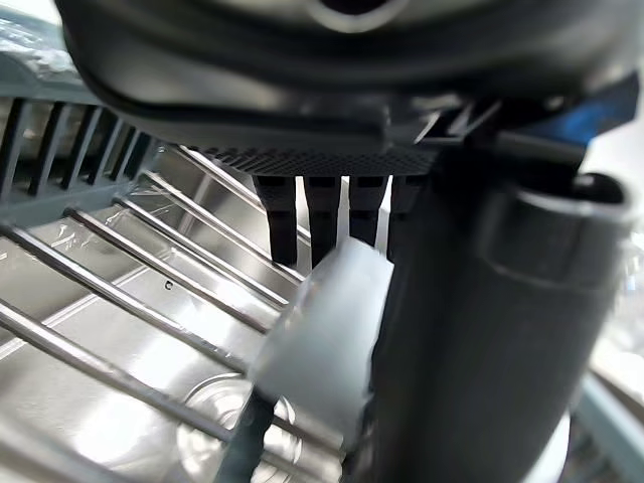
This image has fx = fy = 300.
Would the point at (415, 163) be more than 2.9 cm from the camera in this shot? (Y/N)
Y.
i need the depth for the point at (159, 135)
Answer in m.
About 0.063 m.
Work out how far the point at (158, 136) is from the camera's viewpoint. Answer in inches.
About 2.5 in.
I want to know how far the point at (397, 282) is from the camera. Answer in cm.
About 6.4 cm.
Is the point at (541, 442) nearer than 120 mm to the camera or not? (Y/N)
Y.
